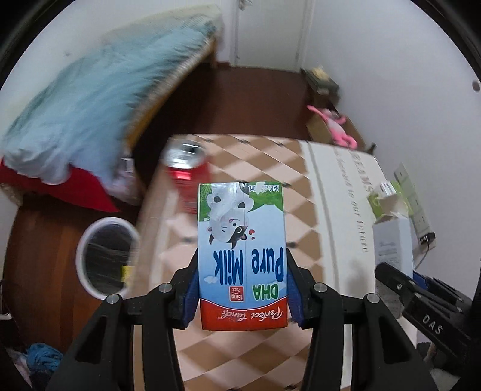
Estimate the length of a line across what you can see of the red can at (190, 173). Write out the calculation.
Actual span ≈ 4.9 cm
Edges: (174, 181), (207, 165)
Apparent span = √((207 − 174)² + (181 − 165)²) = 37 px
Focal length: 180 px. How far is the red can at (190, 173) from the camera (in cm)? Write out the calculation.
Distance = focal length × actual span ÷ apparent span = 180 × 4.9 ÷ 37 = 23.8 cm
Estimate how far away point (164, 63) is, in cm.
61.5
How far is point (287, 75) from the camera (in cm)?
182.1
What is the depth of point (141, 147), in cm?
102.2
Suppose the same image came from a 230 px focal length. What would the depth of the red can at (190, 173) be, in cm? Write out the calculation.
Distance = focal length × actual span ÷ apparent span = 230 × 4.9 ÷ 37 = 30.5 cm
